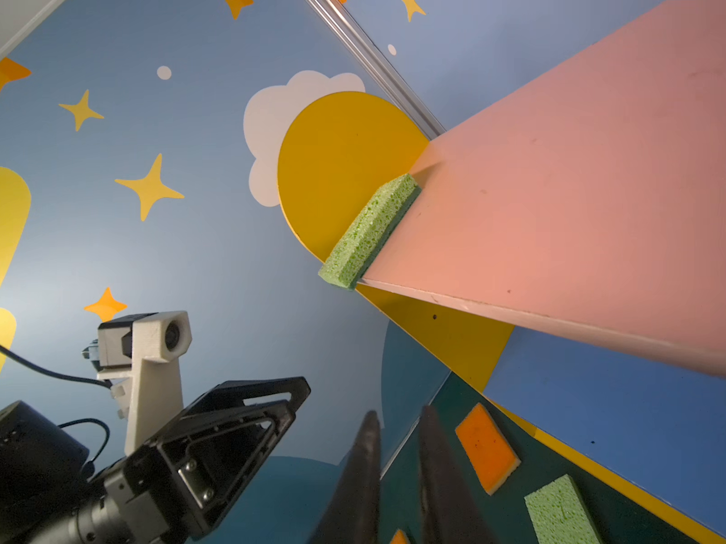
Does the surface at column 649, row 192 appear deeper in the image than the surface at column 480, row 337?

No

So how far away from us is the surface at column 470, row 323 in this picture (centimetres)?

41.7 centimeters

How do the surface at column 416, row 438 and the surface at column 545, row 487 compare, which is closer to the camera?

The surface at column 545, row 487

